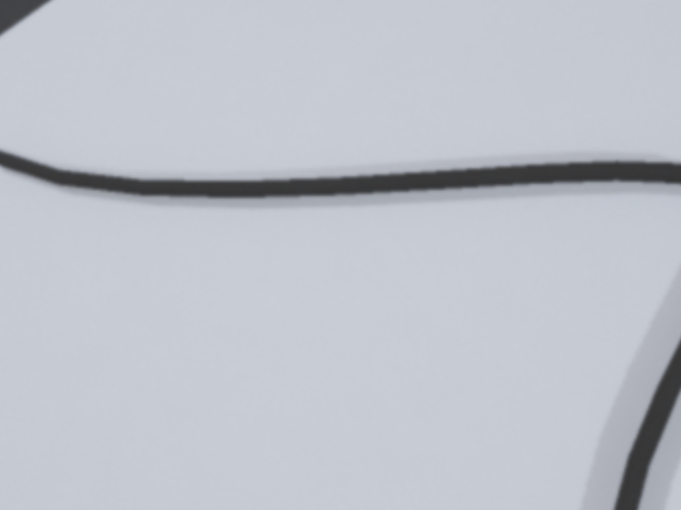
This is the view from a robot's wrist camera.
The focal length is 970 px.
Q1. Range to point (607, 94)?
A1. 12.7 inches

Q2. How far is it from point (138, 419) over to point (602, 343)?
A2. 6.5 inches

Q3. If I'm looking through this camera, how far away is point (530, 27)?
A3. 13.3 inches

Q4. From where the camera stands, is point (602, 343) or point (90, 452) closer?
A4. point (602, 343)

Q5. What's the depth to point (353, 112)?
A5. 13.9 inches

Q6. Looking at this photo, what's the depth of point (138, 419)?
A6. 13.8 inches

